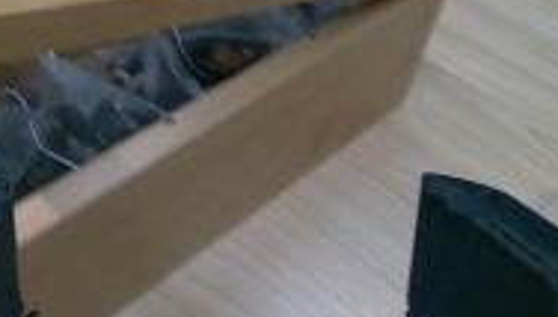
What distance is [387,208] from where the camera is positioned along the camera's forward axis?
0.959 ft

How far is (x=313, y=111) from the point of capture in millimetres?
262

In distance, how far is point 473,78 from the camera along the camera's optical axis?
1.187 ft

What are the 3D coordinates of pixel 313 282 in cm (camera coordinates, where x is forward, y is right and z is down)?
(26.0, 1.2, 4.9)

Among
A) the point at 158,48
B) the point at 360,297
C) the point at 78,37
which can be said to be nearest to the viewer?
the point at 78,37

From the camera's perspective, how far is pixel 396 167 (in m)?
0.31

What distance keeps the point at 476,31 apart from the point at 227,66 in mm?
196

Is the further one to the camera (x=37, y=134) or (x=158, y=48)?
(x=158, y=48)

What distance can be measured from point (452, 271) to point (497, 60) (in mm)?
305

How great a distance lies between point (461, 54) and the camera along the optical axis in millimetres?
374

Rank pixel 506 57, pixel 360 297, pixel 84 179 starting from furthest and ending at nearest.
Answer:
pixel 506 57
pixel 360 297
pixel 84 179

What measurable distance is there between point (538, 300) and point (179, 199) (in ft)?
0.51

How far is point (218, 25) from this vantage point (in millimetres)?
250

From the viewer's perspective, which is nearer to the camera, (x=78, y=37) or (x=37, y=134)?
(x=78, y=37)

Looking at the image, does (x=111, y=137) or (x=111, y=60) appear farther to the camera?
(x=111, y=60)

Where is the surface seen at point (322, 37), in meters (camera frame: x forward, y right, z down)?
(0.243, 0.015, -0.044)

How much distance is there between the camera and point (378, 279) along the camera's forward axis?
10.50 inches

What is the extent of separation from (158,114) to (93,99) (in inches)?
0.91

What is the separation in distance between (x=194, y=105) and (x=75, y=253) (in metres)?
0.06

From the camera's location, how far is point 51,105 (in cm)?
21.1

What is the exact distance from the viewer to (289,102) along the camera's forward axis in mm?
239

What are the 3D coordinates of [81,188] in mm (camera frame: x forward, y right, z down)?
(180, -57, 9)
